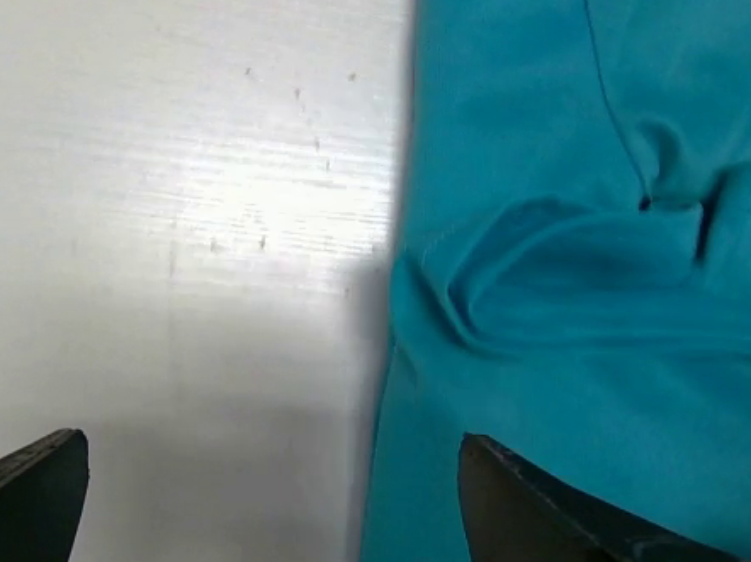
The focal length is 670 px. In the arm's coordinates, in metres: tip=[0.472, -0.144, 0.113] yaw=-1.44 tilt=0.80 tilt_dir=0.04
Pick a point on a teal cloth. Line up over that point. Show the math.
Teal cloth: pixel (621, 297)
Where the gripper would land: (255, 395)
Error right in the picture ≈ 0.124 m
Error up in the picture ≈ 0.036 m
Picture right, in the arm's axes = (cos(yaw), sin(yaw)) = (cos(-1.44), sin(-1.44)) = (0.130, -0.991)
Picture up, in the arm's axes = (-sin(yaw), cos(yaw)) = (0.991, 0.130)
Move = error right · picture right + error up · picture up = 0.124 · (0.130, -0.991) + 0.036 · (0.991, 0.130) = (0.052, -0.118) m
Target = tip + move = (0.472, -0.144) + (0.052, -0.118) = (0.524, -0.262) m
Distance to move = √(0.052² + (-0.118)²) = 0.129 m
Lined up already (within 0.02 m)? 0.129 ≥ 0.02, so no
